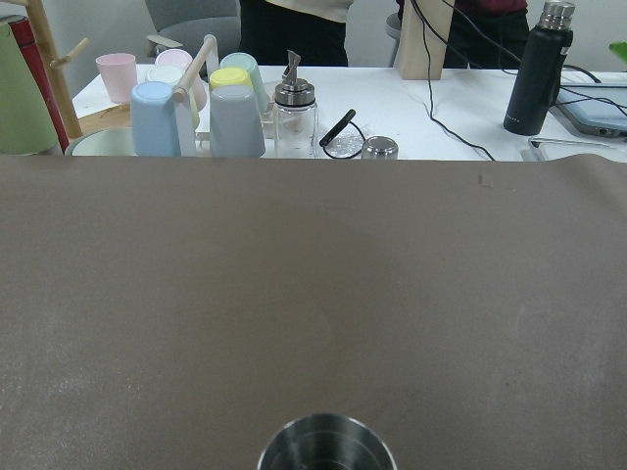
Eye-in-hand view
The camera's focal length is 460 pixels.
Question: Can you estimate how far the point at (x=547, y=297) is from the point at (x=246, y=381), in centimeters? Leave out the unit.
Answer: 26.8

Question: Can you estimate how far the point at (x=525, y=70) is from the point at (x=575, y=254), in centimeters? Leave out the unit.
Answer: 50.1

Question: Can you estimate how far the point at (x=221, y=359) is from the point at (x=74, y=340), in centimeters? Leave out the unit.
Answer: 11.4

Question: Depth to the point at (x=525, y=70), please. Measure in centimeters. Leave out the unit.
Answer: 81.6

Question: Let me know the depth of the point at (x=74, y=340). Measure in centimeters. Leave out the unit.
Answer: 34.4

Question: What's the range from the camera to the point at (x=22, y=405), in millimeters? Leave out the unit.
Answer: 303

